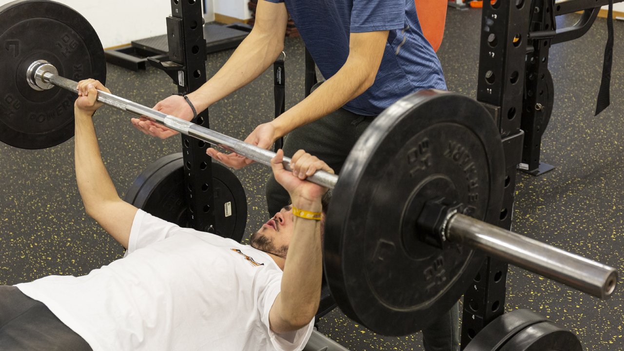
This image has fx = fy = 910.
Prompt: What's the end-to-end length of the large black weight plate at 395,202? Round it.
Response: About 0.4 m.

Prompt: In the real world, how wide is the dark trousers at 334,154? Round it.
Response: About 0.4 m.

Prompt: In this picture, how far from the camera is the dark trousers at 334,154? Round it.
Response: About 2.3 m.

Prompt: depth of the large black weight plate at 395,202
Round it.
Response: About 1.5 m.

